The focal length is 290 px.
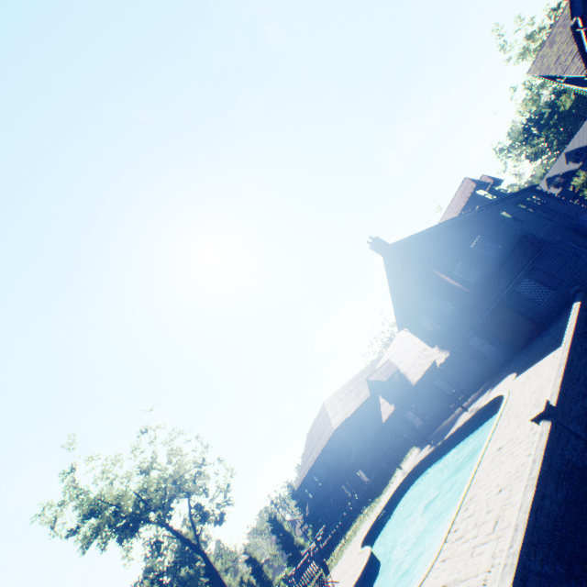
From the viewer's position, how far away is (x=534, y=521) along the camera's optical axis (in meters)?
4.56

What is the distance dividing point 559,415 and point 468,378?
17.5 metres

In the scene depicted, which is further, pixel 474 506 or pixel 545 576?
pixel 474 506

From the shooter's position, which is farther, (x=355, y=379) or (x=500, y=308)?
(x=355, y=379)

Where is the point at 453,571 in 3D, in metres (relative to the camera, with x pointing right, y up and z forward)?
(3.80, -6.61, 6.97)

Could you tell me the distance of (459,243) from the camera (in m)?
19.4

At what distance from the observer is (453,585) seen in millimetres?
6570

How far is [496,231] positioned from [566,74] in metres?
11.7

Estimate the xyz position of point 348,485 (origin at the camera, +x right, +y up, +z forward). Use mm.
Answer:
(6868, -24183, 36938)

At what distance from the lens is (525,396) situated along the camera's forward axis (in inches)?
457

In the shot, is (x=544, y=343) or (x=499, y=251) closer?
(x=544, y=343)

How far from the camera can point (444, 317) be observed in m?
21.7

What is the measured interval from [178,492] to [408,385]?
31.9 metres

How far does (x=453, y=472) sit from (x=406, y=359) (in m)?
9.91

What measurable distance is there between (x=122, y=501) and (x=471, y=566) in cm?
3467

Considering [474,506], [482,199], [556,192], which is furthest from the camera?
[556,192]

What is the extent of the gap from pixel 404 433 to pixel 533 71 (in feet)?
103

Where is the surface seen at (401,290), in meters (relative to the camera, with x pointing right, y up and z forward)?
(8.62, 0.26, 23.48)

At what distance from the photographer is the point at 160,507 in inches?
1093

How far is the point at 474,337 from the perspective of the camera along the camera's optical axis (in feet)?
68.3

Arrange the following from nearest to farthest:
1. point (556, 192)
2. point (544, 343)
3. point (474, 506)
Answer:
point (474, 506) → point (544, 343) → point (556, 192)

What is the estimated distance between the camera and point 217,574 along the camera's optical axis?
93.3 feet

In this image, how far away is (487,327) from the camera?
1925cm
